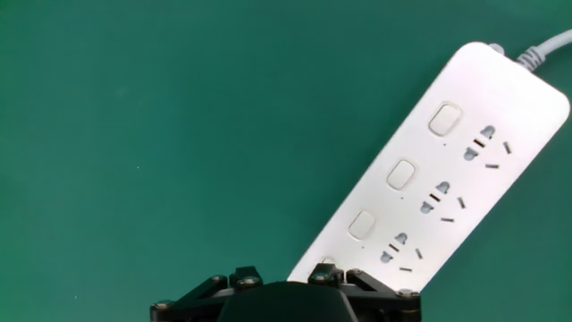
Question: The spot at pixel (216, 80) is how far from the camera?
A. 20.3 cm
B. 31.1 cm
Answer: B

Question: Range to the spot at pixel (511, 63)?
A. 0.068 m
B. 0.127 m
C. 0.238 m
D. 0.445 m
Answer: C

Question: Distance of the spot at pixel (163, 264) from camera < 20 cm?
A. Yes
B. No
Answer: B

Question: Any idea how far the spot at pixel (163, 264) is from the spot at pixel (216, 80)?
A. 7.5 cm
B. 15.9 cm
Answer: B

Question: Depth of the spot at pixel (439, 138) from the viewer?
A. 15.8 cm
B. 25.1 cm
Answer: B

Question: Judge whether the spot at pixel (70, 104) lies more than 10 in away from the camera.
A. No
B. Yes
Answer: B

